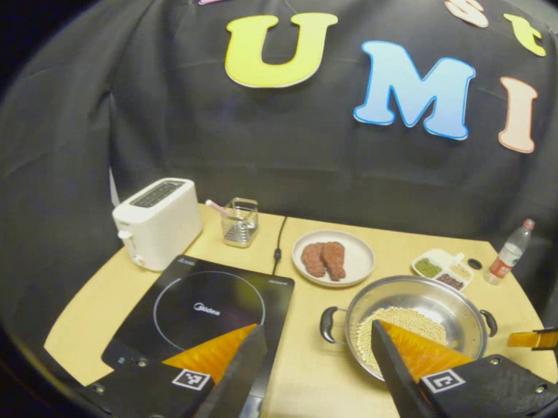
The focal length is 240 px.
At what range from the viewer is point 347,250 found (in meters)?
0.61

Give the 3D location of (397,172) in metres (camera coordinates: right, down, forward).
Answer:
(0.337, -0.122, 0.603)

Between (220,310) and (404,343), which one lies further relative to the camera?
(220,310)

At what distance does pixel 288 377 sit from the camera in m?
0.28

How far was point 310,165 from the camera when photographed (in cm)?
65.7

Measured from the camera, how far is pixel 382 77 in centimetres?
48.4

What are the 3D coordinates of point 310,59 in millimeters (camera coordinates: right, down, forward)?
(62, -458, 505)

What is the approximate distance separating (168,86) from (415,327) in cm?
101.9

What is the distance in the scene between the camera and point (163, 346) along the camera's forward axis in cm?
27.9

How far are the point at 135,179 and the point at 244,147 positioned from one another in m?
0.51

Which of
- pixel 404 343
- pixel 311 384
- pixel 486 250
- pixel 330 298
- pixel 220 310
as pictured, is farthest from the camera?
pixel 486 250

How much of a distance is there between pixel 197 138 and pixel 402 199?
0.68 meters

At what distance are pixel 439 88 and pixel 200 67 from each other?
71.0cm

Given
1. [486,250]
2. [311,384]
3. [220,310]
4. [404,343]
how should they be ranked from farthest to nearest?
[486,250], [220,310], [311,384], [404,343]

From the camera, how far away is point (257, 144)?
660 millimetres

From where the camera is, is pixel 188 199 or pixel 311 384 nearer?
pixel 311 384

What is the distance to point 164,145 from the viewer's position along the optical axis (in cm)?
72.6

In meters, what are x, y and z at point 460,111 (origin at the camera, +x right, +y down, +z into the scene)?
(0.498, -0.330, 0.460)

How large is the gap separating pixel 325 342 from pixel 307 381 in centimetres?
9.7

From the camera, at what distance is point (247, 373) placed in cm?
9.9

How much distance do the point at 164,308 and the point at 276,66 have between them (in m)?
0.69

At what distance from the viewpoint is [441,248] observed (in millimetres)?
614

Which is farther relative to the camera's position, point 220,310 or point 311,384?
point 220,310
